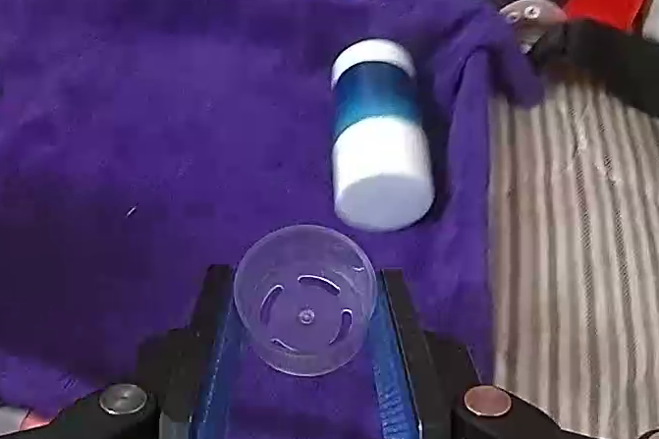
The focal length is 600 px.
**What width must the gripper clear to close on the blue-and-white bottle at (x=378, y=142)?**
approximately 3.6 cm

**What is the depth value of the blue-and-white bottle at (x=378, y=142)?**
approximately 21.6 cm

